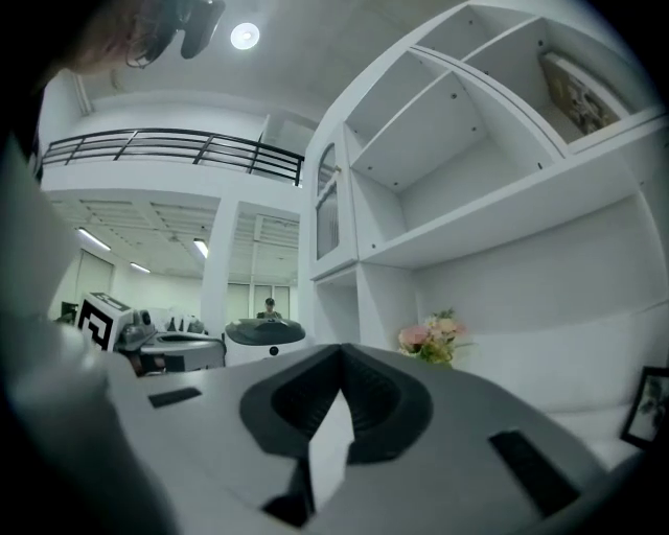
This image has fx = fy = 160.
what depth is point column 215, row 268 at
Answer in a sentence.

Looking through the camera, point column 215, row 268 is about 134.3 centimetres away.

Assess if point column 421, row 230 is at a larger distance from the camera than the door @ column 327, row 214. True or false?

False.

Is it more than 67 centimetres from the camera to point column 344, row 230? True or false?

False.

Relative to the camera, is point column 352, row 282 farther off than point column 248, row 194? True or false?

False.

How far from the camera would you say point column 443, row 180 is? Answer in a sentence.

The image puts point column 443, row 180 at a depth of 41.9 centimetres.

What's the camera depth reading for point column 270, row 184? Answer in a sentence.

The distance between the lens and point column 270, row 184 is 181.8 centimetres.

Please determine how far apart the door @ column 327, row 214 and point column 215, row 268 are. Answer in a sentence.

In the real scene, the door @ column 327, row 214 and point column 215, row 268 are separated by 142.2 centimetres, point to point.

